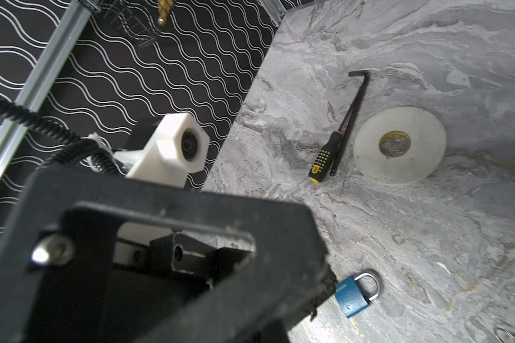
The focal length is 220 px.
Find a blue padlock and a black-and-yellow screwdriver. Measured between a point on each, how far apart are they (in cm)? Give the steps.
Blue padlock: at (351, 298), depth ≈ 28.7 cm
Black-and-yellow screwdriver: at (329, 155), depth ≈ 37.2 cm
Difference in the image plane ≈ 18.1 cm
Depth difference = 37.2 − 28.7 = 8.5 cm
Straight-line distance = √(difference in the image plane² + depth difference²) = √(18.1² + 8.5²) = 20.0 cm
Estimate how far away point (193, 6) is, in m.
0.554
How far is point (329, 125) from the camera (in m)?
0.419
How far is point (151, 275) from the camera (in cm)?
10.7
